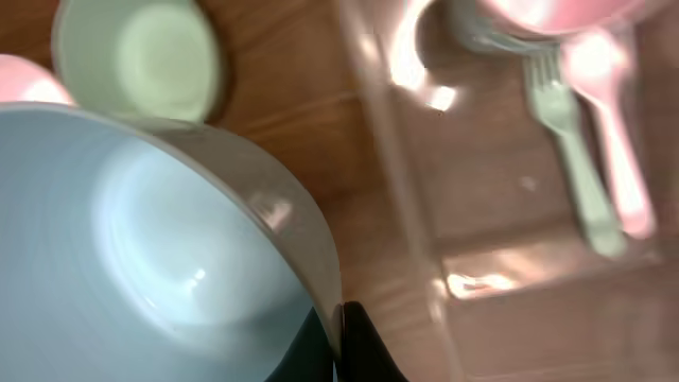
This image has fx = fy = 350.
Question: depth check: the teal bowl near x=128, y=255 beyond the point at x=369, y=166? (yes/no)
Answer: no

